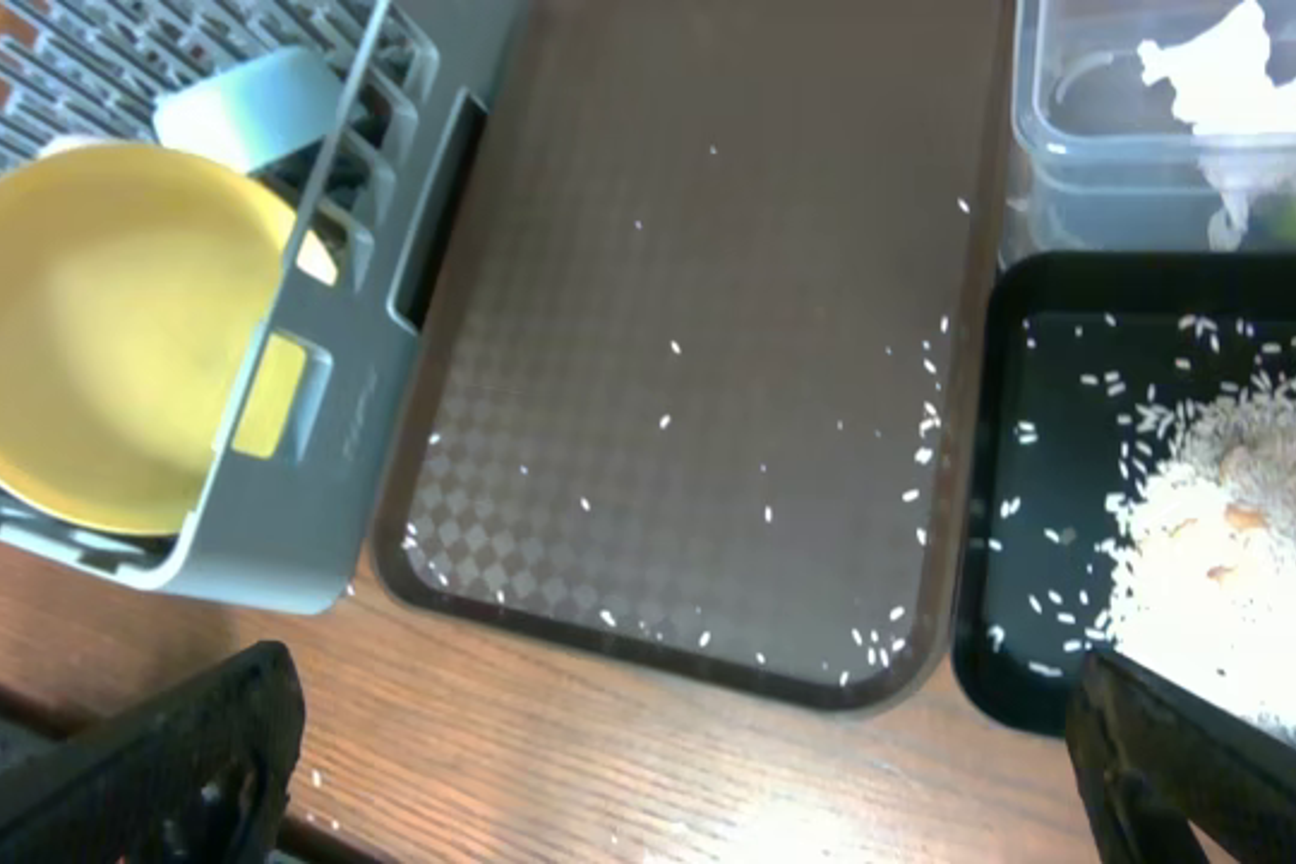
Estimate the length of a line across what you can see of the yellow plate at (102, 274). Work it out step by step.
Real size ≈ 16.5 cm
Edges: (19, 496), (150, 148)
Size in pixels = sqrt((150 - 19)^2 + (496 - 148)^2) = 372 px
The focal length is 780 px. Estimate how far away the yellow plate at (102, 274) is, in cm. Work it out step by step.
Distance = focal length * real size / size in pixels = 780 * 16.5 / 372 = 34.6 cm
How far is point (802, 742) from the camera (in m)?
0.331
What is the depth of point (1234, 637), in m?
0.286
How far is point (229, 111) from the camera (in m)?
0.411
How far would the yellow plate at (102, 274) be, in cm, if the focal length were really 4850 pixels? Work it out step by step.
Distance = focal length * real size / size in pixels = 4850 * 16.5 / 372 = 215.1 cm
